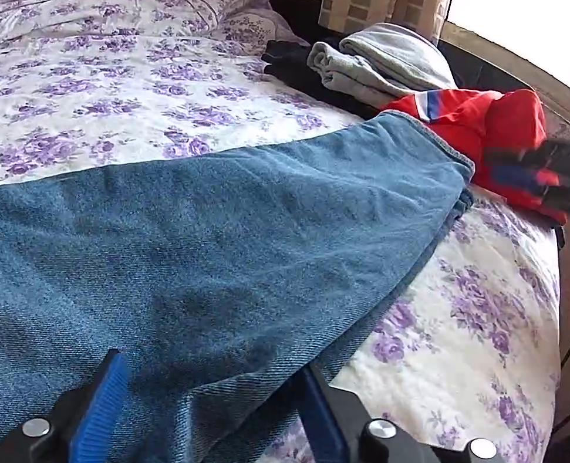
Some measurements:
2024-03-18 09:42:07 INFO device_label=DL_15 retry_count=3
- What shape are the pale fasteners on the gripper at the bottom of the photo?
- They are round.
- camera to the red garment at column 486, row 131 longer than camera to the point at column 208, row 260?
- Yes
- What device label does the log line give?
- The device label is DL_15.
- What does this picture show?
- A gripper reaches toward a piece of blue denim clothing laid on a bed with a flowered sheet, with other clothes piled behind it.
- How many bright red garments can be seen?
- There is one bright red garment.
